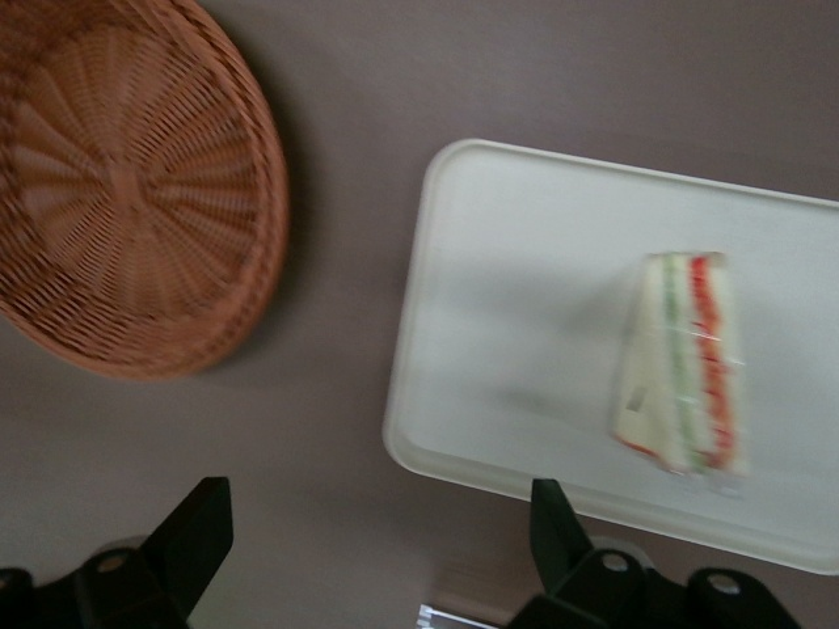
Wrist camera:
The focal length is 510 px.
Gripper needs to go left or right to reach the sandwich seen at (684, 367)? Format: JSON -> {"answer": "right"}
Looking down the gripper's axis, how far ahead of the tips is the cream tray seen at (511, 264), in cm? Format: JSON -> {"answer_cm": 21.7}
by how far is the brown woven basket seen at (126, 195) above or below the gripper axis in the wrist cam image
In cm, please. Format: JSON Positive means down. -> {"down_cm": -11.0}
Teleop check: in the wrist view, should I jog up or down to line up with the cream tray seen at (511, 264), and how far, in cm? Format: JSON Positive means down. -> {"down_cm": -5.9}
